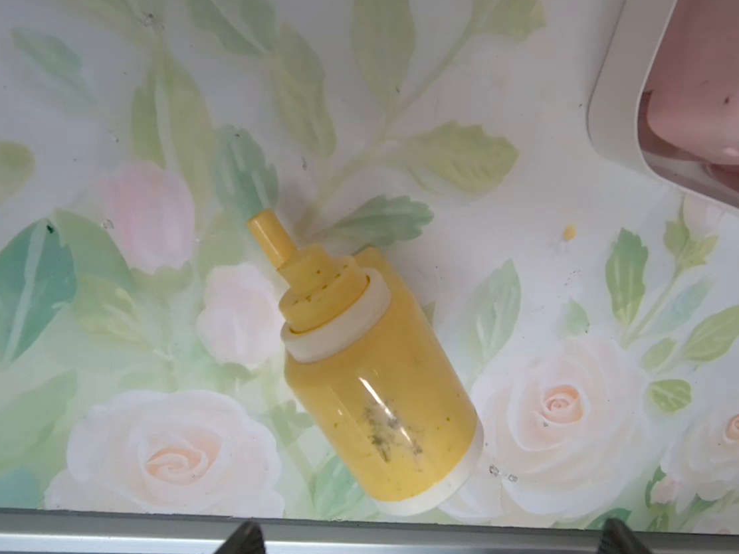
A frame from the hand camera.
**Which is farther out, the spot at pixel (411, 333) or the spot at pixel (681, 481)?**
That's the spot at pixel (681, 481).

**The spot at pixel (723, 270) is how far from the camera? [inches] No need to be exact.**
9 inches.

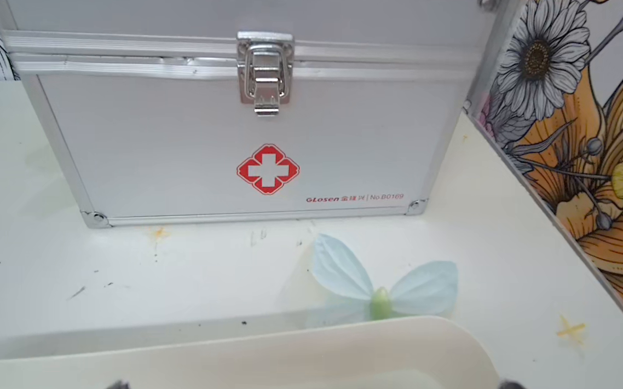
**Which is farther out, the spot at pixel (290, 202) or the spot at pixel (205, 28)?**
That's the spot at pixel (290, 202).

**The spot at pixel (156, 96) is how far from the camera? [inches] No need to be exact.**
8 inches.

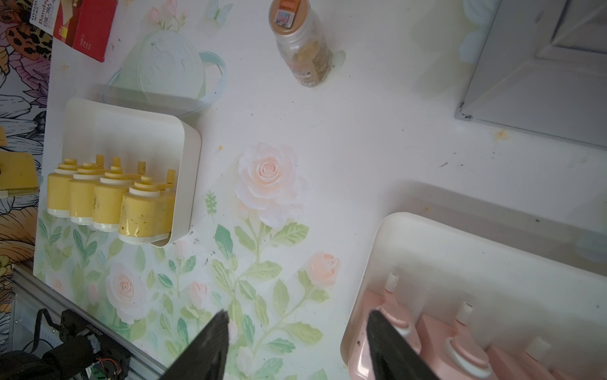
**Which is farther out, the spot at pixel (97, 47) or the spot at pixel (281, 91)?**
That's the spot at pixel (97, 47).

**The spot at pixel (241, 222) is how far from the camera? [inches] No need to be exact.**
13 inches.

